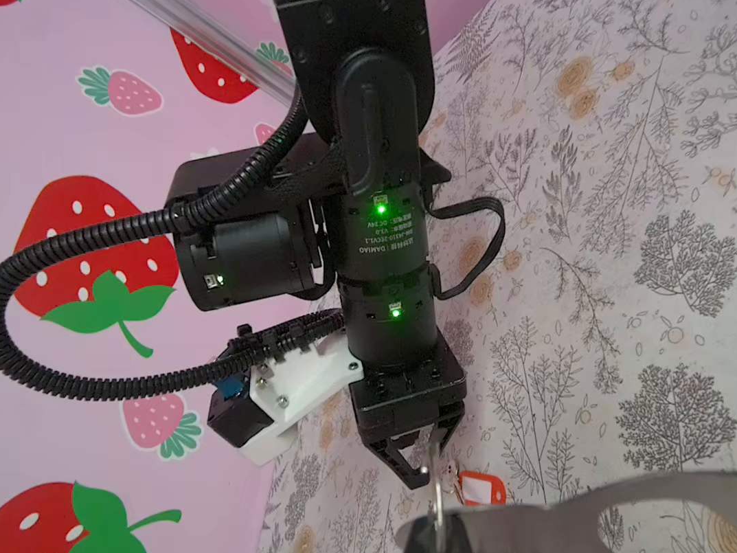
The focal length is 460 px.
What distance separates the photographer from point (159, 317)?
0.642m

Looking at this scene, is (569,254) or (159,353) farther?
(159,353)

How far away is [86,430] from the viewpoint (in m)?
0.564

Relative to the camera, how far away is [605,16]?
400 mm

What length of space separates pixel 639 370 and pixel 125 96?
736mm

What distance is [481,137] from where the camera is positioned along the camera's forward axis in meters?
0.500

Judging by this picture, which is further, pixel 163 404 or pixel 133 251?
pixel 133 251

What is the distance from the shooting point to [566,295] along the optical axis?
323 mm

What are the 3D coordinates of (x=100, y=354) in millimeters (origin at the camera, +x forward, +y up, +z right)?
(595, -85, -305)

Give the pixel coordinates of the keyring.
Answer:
[482, 488]

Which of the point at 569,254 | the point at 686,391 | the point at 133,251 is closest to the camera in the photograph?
the point at 686,391

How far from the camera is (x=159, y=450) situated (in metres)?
0.593

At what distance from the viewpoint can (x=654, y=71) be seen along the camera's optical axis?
32.8cm

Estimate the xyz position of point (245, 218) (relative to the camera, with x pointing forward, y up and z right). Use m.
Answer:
(0.229, 0.025, -0.056)

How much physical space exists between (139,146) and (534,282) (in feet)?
1.934

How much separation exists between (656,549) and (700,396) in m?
0.077

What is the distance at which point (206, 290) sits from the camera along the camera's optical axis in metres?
0.230

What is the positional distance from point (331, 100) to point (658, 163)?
237 mm
